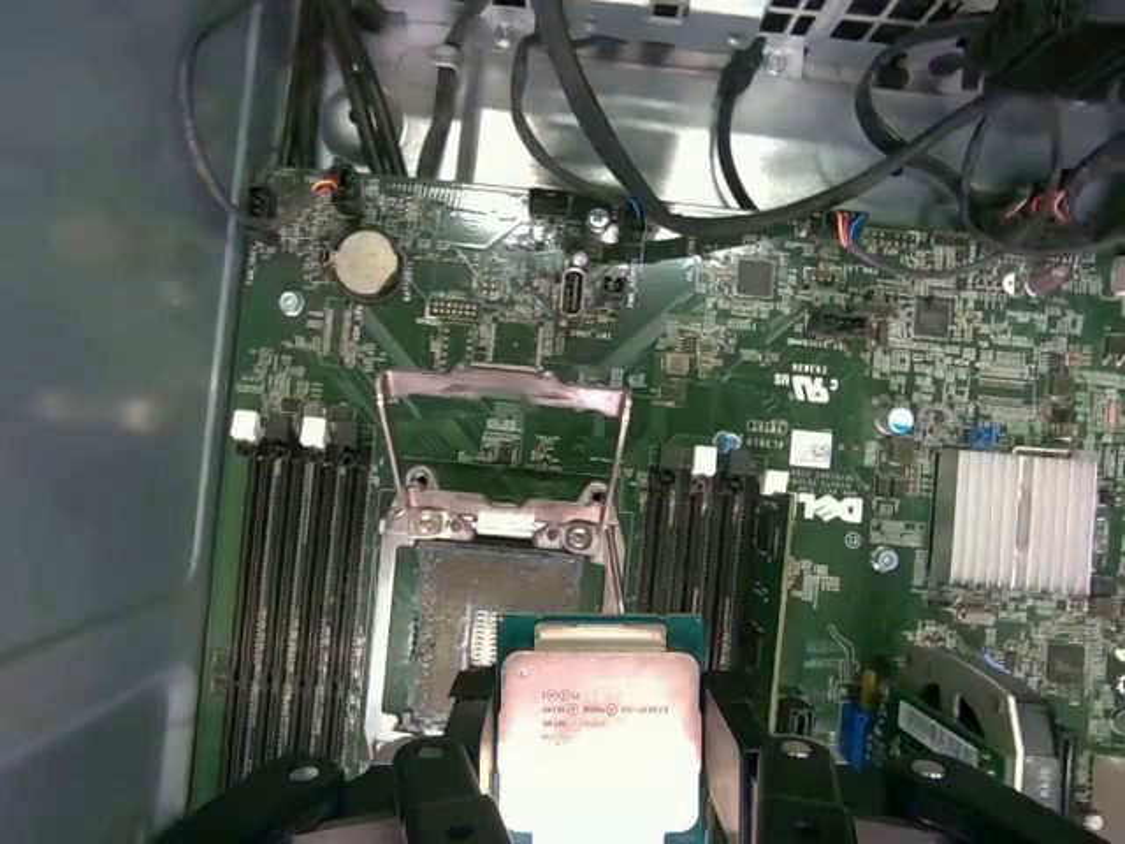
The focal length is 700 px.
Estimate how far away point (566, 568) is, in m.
0.217
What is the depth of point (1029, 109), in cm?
23.8
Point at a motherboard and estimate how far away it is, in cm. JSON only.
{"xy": [856, 466], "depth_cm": 22.4}
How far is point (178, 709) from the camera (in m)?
0.215
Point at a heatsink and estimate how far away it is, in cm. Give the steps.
Position in the image: (1013, 514)
Edges: (935, 513), (1094, 526)
Apparent span = √((1094 - 935)² + (526 - 513)²) = 160 px
Physical span ≈ 4.7 cm
Depth = focal length · physical span / apparent span = 700 · 4.7 / 160 = 20.6 cm
